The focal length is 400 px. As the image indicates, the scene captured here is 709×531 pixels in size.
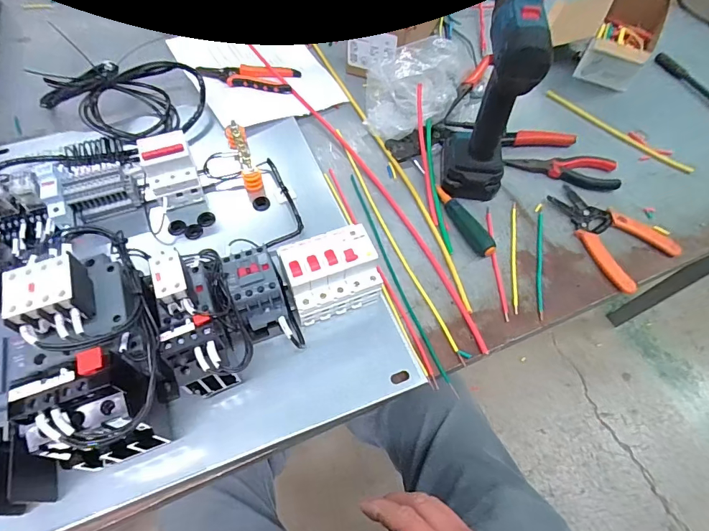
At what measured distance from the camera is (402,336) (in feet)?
1.411

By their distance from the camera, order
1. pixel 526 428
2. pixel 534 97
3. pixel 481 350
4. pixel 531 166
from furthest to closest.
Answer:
pixel 526 428, pixel 534 97, pixel 531 166, pixel 481 350

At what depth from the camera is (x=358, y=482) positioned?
931 millimetres

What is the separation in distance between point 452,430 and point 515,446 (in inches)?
21.94

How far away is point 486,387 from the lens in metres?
1.028

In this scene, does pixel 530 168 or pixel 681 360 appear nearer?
pixel 530 168

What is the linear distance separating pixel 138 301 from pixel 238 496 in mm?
319

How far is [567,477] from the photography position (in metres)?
0.950

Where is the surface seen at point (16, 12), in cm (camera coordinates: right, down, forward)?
(-64.3, -48.1, 73.0)

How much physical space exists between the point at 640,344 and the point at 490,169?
94.1cm

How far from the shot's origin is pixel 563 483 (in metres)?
0.942

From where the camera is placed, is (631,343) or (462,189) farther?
(631,343)

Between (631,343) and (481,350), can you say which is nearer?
(481,350)

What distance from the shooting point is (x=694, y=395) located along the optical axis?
1063 millimetres

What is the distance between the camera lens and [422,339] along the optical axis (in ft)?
1.437

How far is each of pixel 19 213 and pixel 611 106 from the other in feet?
2.785

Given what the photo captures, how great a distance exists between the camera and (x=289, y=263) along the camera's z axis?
385 mm

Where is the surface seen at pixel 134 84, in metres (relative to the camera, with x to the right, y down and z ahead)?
(-0.326, -0.269, 0.579)

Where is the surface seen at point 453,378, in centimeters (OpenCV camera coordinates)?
(13.9, 16.0, 57.6)

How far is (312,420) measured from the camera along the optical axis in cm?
40.4

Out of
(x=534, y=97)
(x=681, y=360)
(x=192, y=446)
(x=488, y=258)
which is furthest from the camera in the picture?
(x=681, y=360)

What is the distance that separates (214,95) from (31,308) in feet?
1.488

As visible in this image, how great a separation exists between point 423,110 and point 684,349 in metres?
1.047
